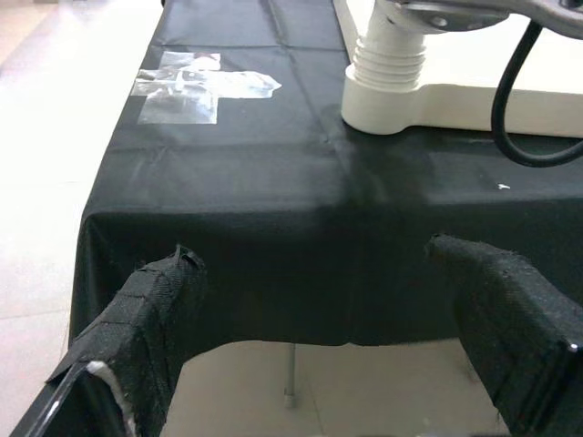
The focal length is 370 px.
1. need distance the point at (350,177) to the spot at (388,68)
8.2 centimetres
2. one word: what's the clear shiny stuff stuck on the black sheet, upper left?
Tape
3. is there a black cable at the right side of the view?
Yes, a black cable loops down at the upper right.
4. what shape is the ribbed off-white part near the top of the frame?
roughly cylindrical, wider at the base
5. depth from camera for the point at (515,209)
23.4 centimetres
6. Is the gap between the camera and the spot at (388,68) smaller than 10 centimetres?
nope
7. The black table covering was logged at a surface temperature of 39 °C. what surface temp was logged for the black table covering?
It was logged at 39 °C.
